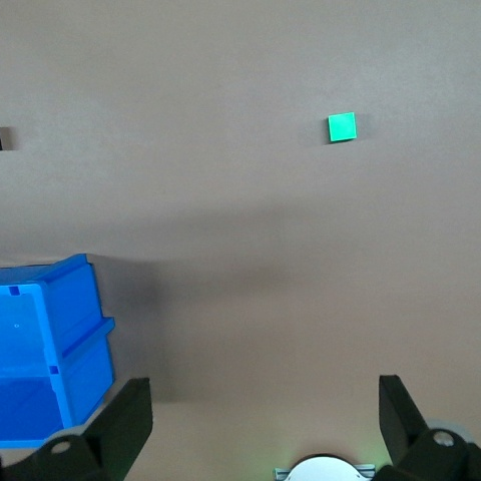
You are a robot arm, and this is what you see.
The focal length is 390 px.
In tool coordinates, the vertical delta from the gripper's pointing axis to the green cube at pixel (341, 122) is 18.2 centimeters up.
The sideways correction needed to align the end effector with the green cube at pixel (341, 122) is 8.5 centimeters right.
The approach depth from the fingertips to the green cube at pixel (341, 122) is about 40.2 centimeters.
